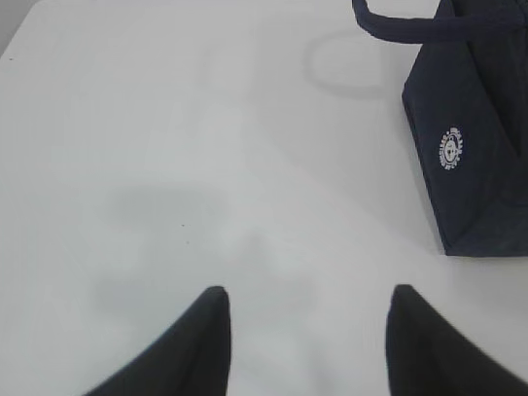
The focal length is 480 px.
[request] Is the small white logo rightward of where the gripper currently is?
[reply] yes
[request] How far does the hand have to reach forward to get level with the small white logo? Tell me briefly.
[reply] 28.9 cm ahead.
